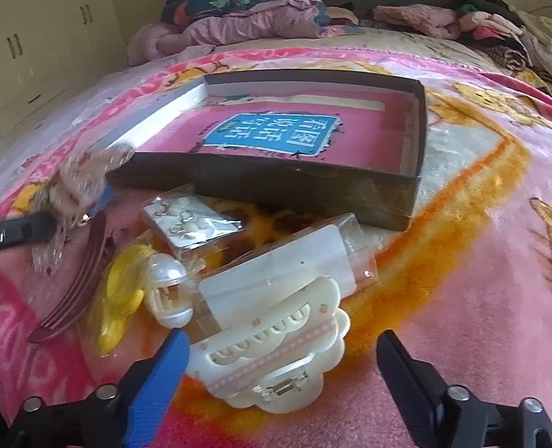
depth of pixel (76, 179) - 12.7 centimeters.
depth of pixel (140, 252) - 13.5 centimeters.
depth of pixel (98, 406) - 5.7 centimeters.
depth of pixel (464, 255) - 13.8 centimeters.
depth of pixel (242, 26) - 113.2 centimeters.
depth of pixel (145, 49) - 130.3 centimeters.
